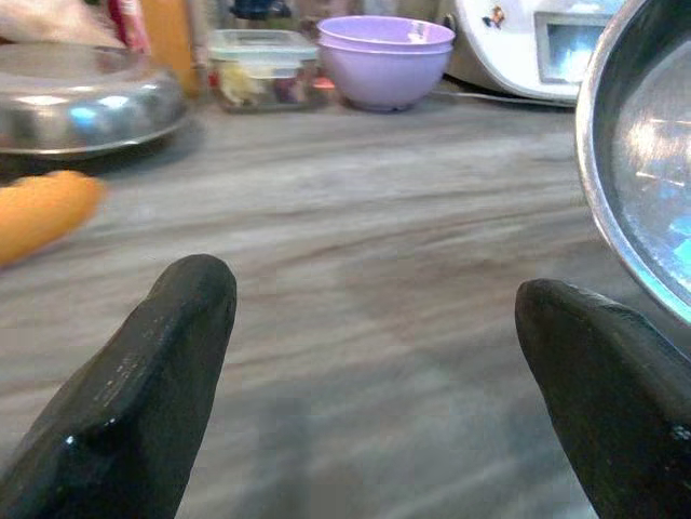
### which of the surface at 285,315 and the surface at 622,257 does the camera see from farther away
Return JSON.
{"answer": "surface at 285,315"}

### which of the surface at 77,397 and the surface at 288,321 does the camera see from farther away
Return JSON.
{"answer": "surface at 288,321"}

### which of the surface at 626,67 and the surface at 116,254 does the camera see from farther away
Return JSON.
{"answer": "surface at 116,254"}

### What's the distance from my viewpoint to the surface at 645,284 (cm)? Return JSON.
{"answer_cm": 12.3}

